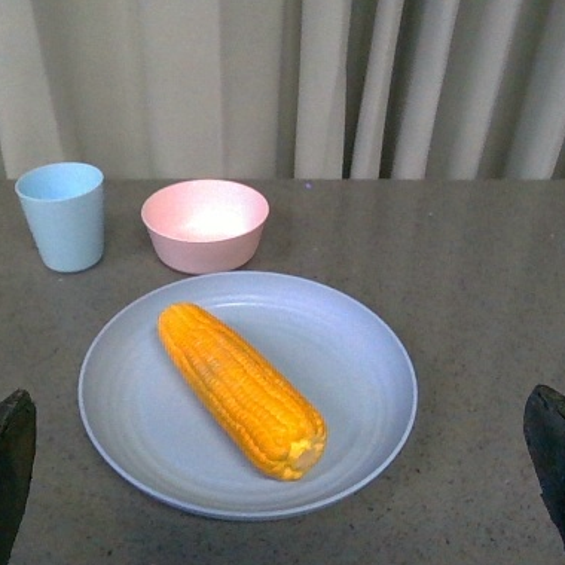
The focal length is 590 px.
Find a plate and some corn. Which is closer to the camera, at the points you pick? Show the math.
Plate: pixel (363, 356), depth ~ 43.9 cm
Corn: pixel (243, 387), depth ~ 36.5 cm
Depths: 36.5 < 43.9
Answer: corn
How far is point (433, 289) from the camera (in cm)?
53.6
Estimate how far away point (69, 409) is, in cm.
41.4
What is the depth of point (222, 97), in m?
0.671
